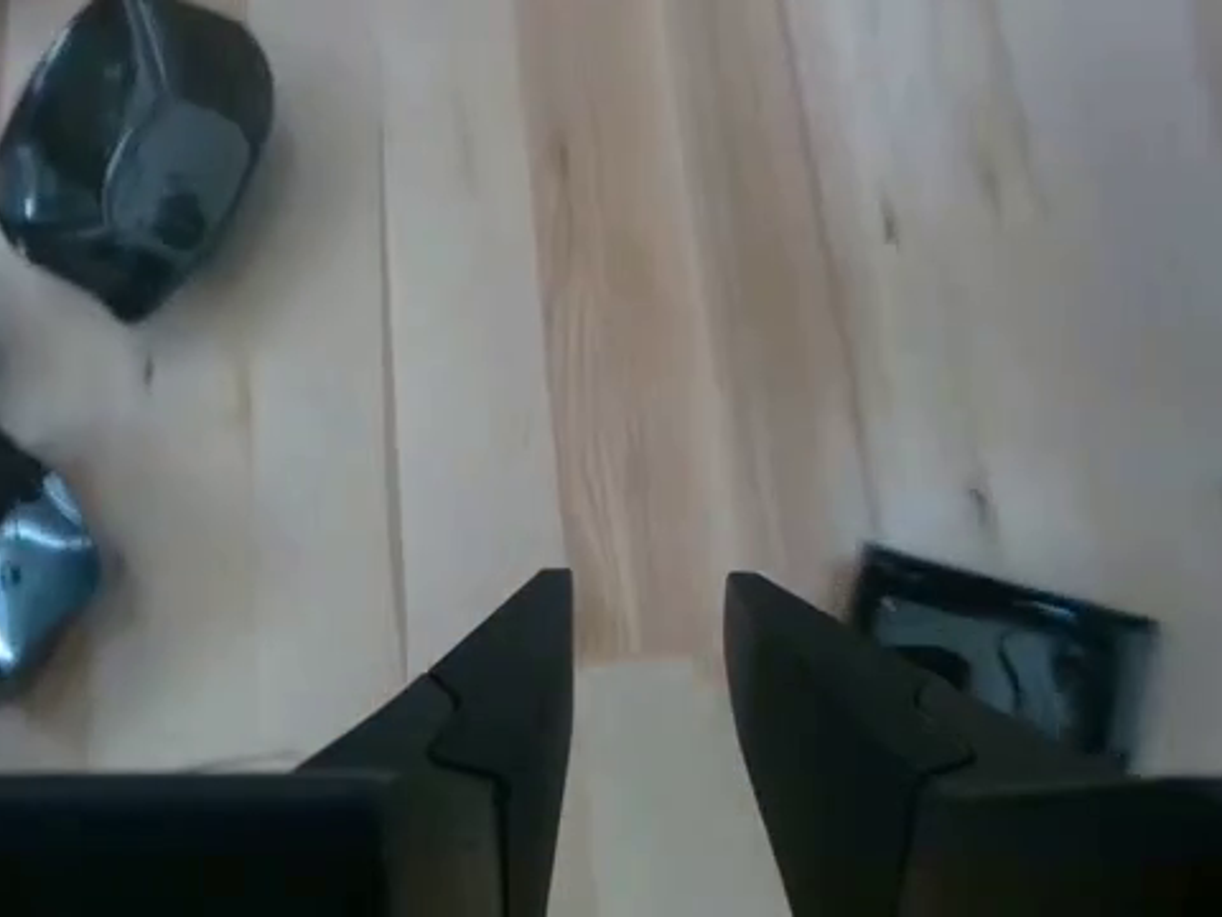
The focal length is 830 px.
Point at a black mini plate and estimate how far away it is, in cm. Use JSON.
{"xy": [138, 128], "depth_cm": 25.3}
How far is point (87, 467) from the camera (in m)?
0.24
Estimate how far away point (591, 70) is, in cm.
23.9
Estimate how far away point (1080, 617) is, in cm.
18.0
